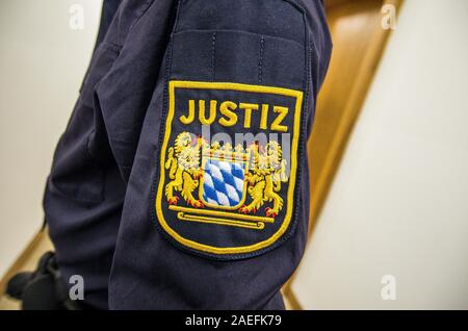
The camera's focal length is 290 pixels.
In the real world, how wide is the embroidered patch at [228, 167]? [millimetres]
75 mm.
